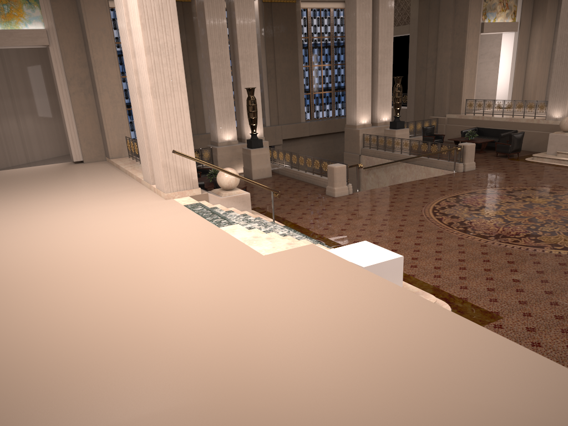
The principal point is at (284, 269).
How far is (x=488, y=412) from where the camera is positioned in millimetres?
3326

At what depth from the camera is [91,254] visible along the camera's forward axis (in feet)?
22.5

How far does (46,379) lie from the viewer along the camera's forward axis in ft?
13.1

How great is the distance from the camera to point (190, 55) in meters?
21.7

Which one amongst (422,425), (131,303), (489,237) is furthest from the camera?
(489,237)

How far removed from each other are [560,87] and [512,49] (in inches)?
262

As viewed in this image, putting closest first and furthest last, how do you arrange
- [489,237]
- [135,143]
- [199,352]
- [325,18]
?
[199,352]
[489,237]
[135,143]
[325,18]

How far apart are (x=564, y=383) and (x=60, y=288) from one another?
523cm

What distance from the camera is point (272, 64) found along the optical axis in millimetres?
23652

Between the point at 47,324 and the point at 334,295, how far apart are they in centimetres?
294

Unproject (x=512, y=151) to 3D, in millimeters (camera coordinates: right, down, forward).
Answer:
(7745, -4002, 16582)

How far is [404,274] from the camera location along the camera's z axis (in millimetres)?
8003

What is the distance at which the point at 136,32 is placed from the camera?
348 inches

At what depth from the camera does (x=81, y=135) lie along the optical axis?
14458 millimetres

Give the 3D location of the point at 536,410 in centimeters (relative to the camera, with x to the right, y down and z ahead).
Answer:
(171, 96, 332)

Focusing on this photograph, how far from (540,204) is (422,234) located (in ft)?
11.8

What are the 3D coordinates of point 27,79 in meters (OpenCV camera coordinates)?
(-10.28, -7.62, 19.58)

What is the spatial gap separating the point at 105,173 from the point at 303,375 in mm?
10840

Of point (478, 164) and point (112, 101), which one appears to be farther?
point (478, 164)

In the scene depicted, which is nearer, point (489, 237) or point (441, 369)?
point (441, 369)

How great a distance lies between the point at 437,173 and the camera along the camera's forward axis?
52.0 feet

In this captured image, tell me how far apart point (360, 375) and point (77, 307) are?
3215mm

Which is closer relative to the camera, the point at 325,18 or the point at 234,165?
the point at 234,165
